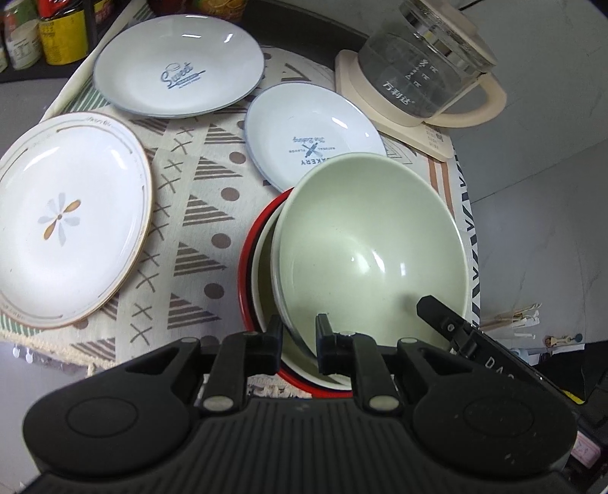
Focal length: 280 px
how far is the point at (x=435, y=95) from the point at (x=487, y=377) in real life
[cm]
34.1 cm.

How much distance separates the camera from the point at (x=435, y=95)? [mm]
283 mm.

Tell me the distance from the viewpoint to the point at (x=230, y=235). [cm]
24.8 cm.

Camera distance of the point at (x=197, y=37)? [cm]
26.3 cm.

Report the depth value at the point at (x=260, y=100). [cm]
25.9 cm.

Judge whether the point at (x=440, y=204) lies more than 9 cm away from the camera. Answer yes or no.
Yes.

